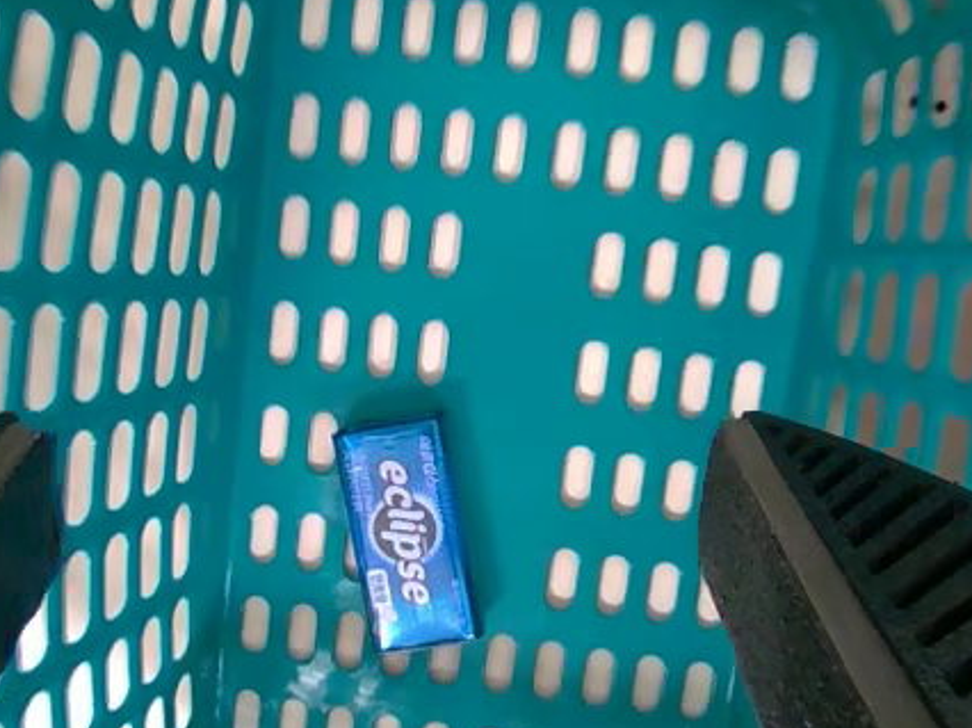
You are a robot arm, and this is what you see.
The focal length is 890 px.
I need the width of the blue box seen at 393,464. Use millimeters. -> Somewhere near 35 millimeters.
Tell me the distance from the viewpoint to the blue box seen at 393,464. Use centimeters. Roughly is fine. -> 30 centimeters from the camera.
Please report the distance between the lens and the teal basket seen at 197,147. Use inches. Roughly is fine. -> The depth is 10 inches.
